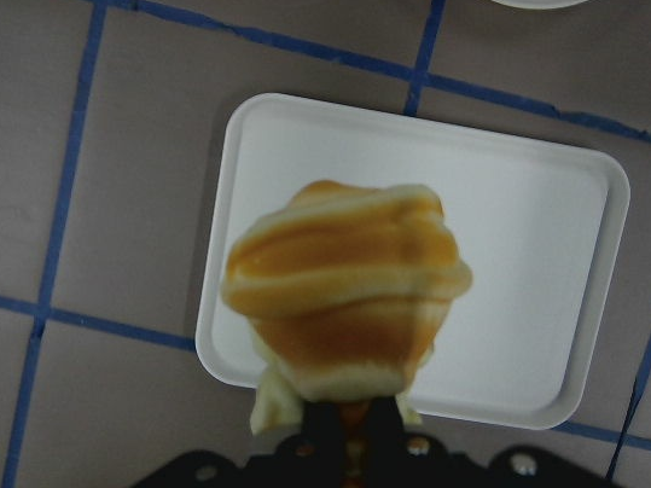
What's the actual width across the bread at [344, 279]? In centimetres, please. Tell me briefly. Answer: Width-wise, the bread at [344, 279] comes in at 5.2 cm.
In this picture, how far from the camera is the bread at [344, 279]? In centimetres, please. Tell me briefly. Answer: The bread at [344, 279] is at a depth of 12.7 cm.
